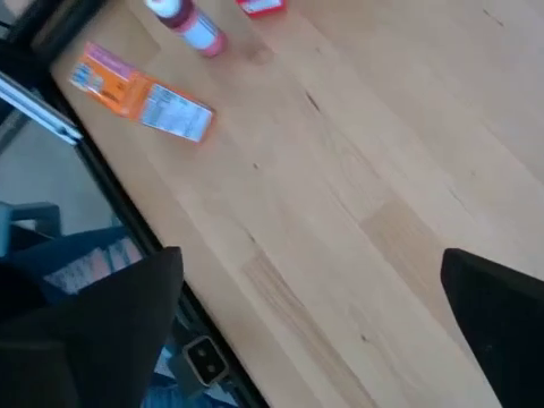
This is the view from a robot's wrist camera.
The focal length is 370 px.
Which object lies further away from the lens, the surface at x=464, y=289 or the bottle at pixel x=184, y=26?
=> bottle at pixel x=184, y=26
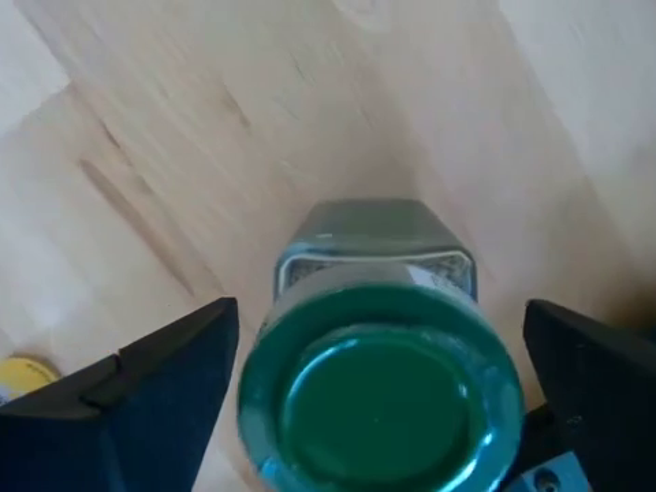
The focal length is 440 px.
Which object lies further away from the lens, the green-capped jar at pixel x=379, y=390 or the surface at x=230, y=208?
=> surface at x=230, y=208
